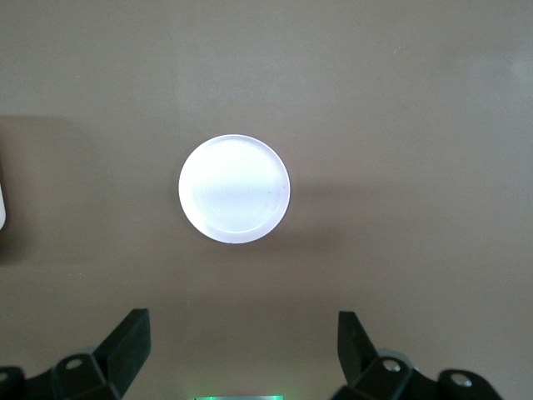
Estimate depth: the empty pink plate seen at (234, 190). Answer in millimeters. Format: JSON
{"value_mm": 551}
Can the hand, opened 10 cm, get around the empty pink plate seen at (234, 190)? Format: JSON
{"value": false}
